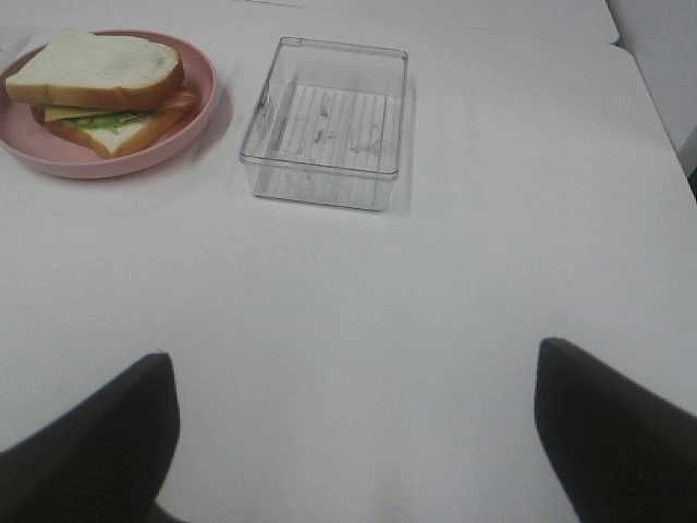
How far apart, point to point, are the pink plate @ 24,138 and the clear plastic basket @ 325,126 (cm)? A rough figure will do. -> about 27 cm
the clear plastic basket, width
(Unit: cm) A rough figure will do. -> about 15 cm
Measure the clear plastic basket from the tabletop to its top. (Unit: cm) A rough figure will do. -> about 5 cm
